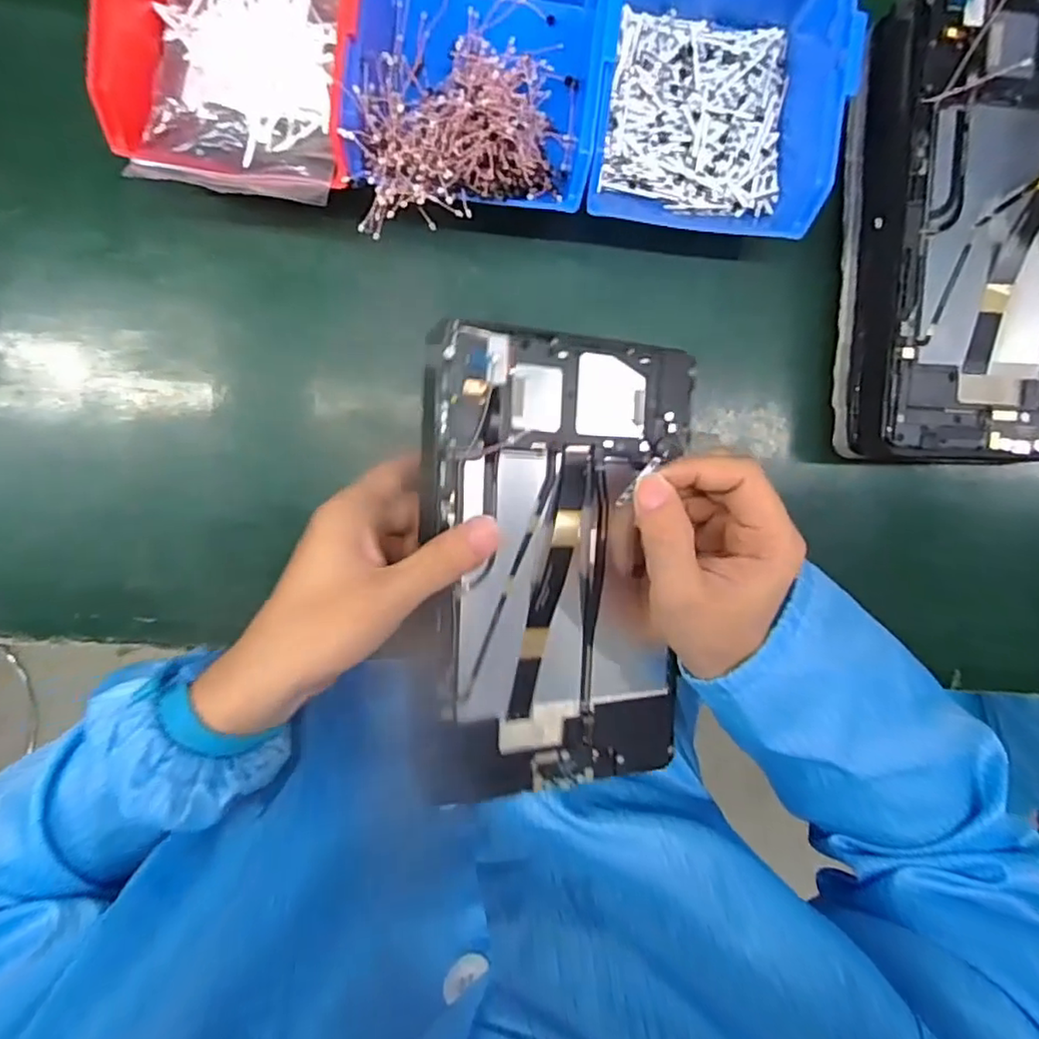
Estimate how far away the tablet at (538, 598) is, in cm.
33.0
